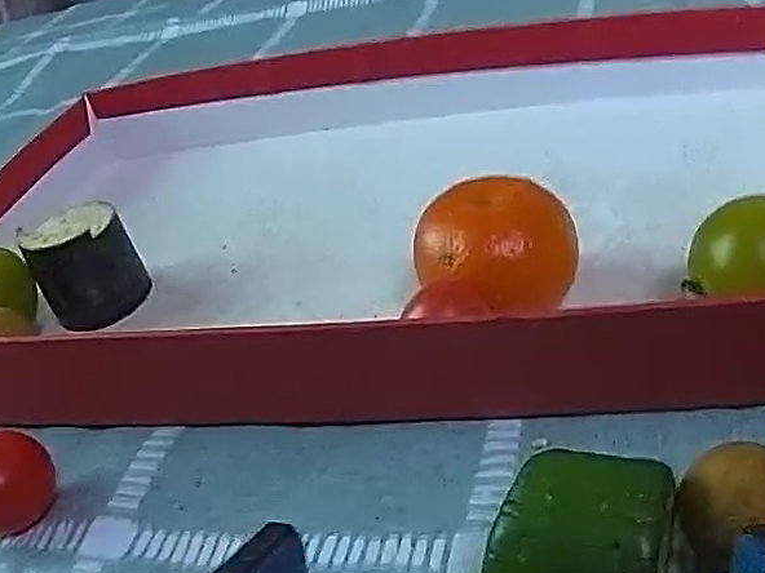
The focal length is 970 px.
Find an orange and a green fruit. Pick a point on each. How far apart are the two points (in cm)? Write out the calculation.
Orange: pixel (494, 243), depth ~ 24.4 cm
Green fruit: pixel (756, 247), depth ~ 22.4 cm
Difference in the image plane ~ 6.2 cm
Depth difference = 24.4 - 22.4 = 2.0 cm
Total distance = sqrt(difference in the image plane**2 + depth difference**2) = sqrt(6.2**2 + 2.0**2) = 6.5 cm
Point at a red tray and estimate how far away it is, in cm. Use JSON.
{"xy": [399, 376], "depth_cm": 22.2}
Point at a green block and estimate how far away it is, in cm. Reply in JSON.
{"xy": [578, 540], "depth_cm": 16.3}
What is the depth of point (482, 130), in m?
0.36
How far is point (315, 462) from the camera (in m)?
0.23
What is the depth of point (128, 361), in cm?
22.5
